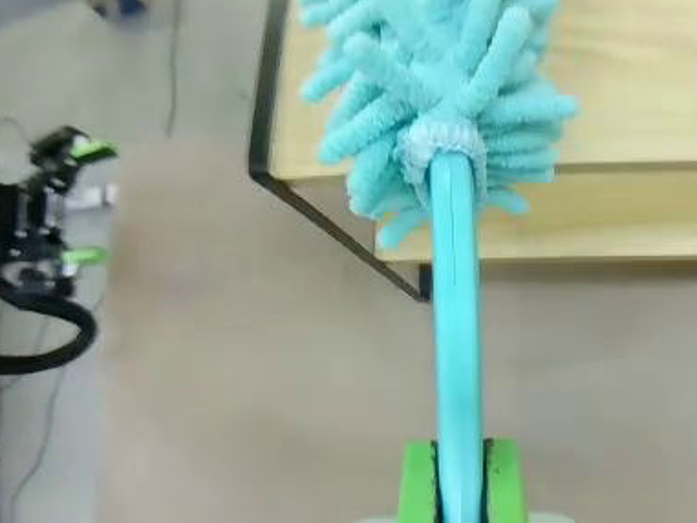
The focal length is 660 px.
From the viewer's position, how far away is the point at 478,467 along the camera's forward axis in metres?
0.12

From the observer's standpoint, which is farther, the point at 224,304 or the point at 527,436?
the point at 224,304

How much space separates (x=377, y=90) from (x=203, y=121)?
183.8 cm

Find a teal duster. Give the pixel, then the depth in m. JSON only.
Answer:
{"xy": [419, 13], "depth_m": 0.141}

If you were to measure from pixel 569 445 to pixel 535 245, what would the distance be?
0.738 feet

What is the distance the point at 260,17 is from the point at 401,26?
193.7cm

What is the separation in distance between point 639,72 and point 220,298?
543 mm

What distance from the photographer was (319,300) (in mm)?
693

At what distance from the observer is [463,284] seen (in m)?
0.13

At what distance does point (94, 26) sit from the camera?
7.149 feet

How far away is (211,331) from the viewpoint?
72.7cm

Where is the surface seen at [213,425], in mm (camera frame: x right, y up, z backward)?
(-151, -178, -702)

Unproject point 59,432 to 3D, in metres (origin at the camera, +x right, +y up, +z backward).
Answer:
(-0.907, -0.516, -1.873)

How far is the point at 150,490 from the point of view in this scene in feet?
2.33

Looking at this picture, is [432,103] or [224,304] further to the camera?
[224,304]

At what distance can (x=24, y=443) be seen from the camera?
191.4 centimetres

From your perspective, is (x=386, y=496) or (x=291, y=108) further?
(x=386, y=496)

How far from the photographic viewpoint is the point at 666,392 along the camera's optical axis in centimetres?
55.8
